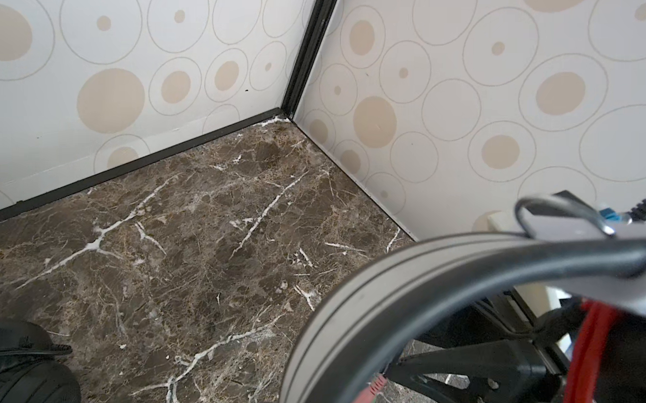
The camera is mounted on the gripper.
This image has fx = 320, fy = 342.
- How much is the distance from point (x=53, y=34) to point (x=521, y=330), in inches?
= 21.4
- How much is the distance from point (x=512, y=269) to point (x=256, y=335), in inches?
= 17.3
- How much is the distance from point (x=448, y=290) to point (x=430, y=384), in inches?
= 7.7
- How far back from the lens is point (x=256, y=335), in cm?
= 45.1
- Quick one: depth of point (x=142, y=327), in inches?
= 15.5
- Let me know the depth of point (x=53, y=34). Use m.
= 0.371
